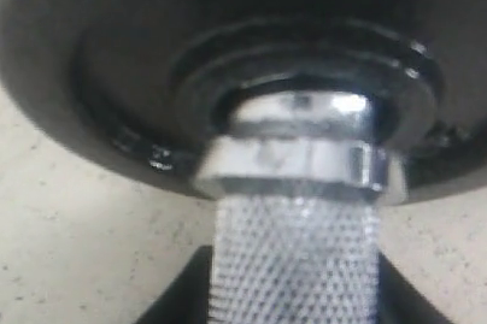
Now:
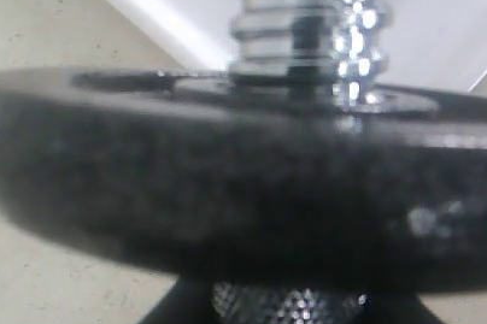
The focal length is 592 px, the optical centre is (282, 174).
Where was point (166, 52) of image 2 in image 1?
out of view
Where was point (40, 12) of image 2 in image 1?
out of view
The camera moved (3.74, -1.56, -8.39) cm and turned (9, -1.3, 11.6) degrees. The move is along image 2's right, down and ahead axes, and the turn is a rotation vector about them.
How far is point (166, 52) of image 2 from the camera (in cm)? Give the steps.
Same point in image 1: out of view, so can't triangulate
Estimated depth ≈ 25.4 cm
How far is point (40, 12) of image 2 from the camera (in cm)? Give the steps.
Same point in image 1: out of view, so can't triangulate
Estimated depth ≈ 26.2 cm
